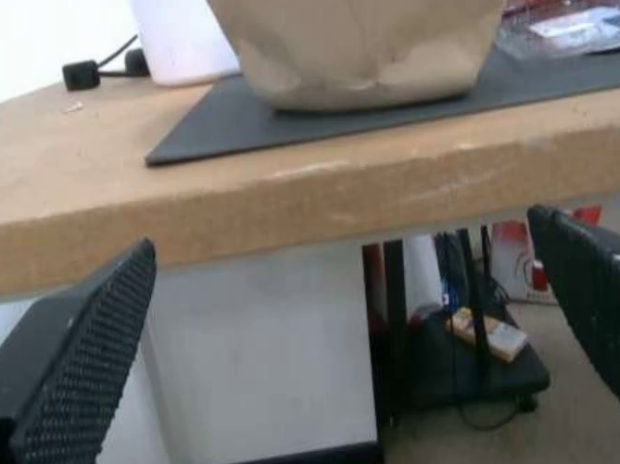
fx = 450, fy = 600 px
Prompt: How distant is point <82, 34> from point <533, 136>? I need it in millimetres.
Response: 797 mm

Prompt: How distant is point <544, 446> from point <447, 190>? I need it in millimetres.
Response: 1026 mm

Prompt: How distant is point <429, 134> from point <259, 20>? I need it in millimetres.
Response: 87 mm

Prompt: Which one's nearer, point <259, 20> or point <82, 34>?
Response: point <259, 20>

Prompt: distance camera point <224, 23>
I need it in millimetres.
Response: 220 mm

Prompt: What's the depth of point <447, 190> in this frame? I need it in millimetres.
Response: 160 mm

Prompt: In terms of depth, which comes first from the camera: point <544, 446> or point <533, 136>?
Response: point <533, 136>

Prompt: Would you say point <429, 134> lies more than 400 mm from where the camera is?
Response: no

